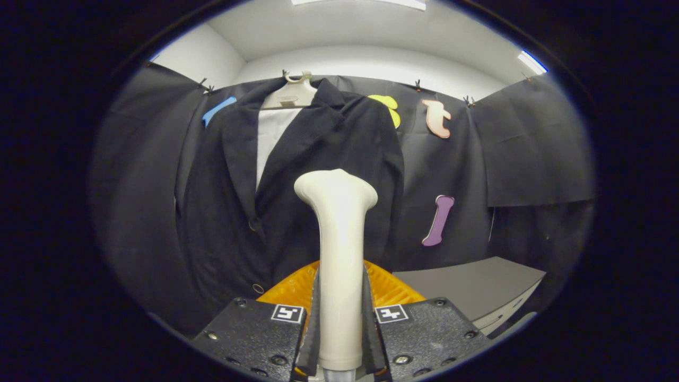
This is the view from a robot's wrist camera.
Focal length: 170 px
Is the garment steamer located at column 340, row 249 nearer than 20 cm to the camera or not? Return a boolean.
True

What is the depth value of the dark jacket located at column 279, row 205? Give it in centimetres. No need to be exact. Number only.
22

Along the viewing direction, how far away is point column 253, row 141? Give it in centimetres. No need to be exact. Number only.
25

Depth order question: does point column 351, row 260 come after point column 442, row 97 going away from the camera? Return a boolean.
False

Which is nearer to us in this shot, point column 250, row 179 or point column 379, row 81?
point column 250, row 179

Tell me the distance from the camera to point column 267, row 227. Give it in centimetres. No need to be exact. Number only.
22

